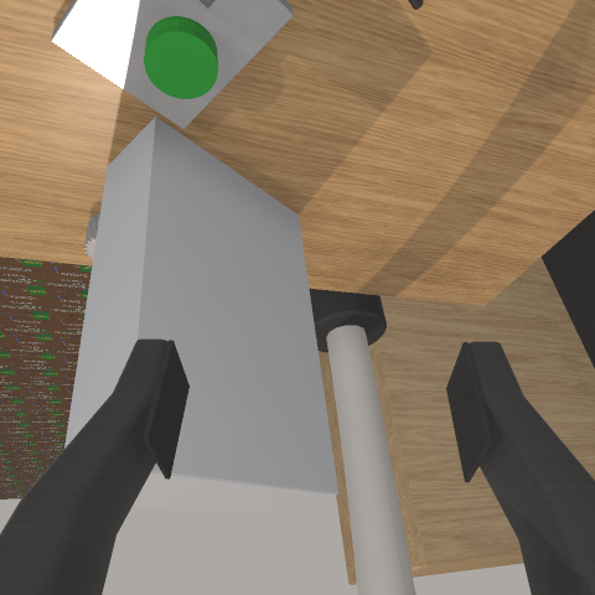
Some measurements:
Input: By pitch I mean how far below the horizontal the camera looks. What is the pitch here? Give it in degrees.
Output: 33
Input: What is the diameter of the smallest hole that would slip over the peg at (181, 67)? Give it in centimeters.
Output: 3.7
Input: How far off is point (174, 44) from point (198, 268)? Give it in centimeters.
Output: 11.2
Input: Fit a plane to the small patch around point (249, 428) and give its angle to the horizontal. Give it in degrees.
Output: 90
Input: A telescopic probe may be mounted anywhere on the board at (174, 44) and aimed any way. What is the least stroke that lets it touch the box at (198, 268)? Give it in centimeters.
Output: 0.9
